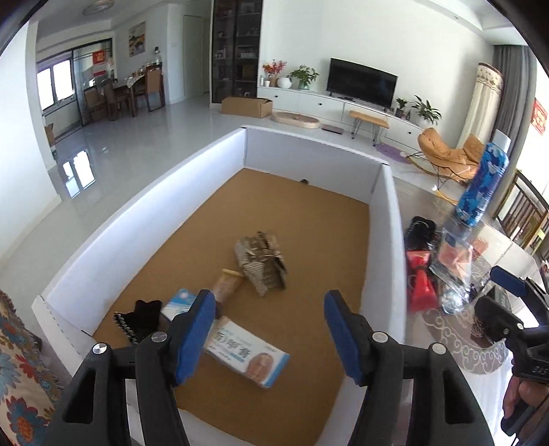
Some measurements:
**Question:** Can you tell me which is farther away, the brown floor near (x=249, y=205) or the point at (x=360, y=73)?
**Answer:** The point at (x=360, y=73).

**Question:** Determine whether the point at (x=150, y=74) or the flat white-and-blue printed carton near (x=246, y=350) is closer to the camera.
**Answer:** The flat white-and-blue printed carton near (x=246, y=350).

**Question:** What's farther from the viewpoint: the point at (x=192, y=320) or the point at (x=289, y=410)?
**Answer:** The point at (x=289, y=410).

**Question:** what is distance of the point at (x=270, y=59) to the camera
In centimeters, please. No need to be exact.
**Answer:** 239 centimetres.

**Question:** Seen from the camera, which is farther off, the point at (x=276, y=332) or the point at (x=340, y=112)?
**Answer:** The point at (x=340, y=112).

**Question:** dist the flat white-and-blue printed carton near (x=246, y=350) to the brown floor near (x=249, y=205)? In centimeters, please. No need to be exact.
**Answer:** 25 centimetres.

